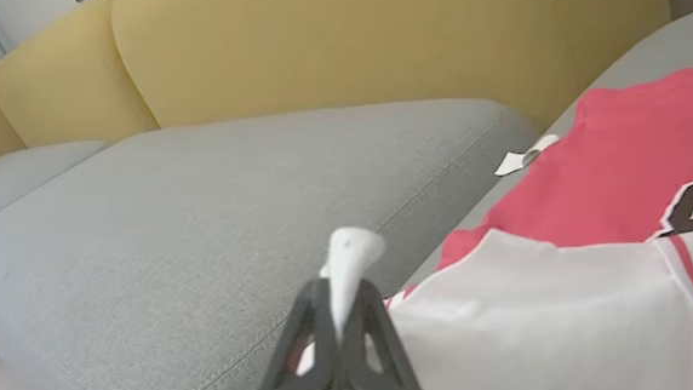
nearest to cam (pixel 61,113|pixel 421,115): Pixel 421,115
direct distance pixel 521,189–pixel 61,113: 1.803m
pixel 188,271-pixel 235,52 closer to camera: Pixel 188,271
